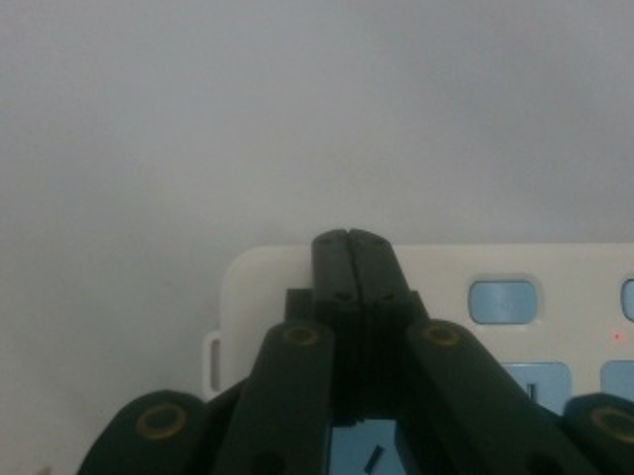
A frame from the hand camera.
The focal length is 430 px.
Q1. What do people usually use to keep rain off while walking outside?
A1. An umbrella or raincoat.

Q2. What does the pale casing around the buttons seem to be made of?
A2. It seems to be made of plastic.

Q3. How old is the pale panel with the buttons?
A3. The photo can't show how old it is.

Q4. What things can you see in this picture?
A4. A dark gripper, a pale device with blue buttons, and a plain light surface.

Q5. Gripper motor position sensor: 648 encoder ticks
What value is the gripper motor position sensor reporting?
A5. It is reporting 648 encoder ticks.

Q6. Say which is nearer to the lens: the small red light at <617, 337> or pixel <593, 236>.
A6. The small red light at <617, 337>

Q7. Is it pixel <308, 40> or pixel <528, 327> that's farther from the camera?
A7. Pixel <308, 40>

